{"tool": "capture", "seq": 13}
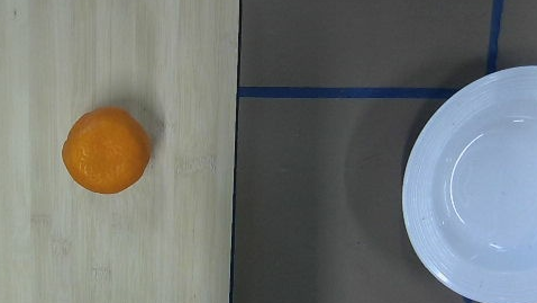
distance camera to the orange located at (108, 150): 42.0 centimeters
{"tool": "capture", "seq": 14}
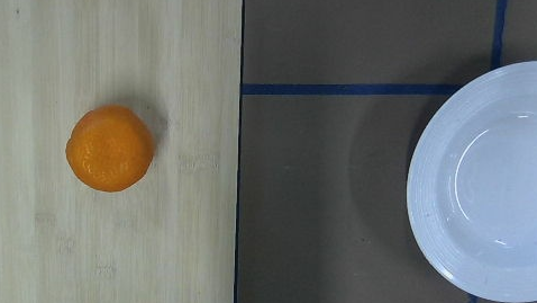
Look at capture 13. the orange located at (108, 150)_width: 7.2 centimeters
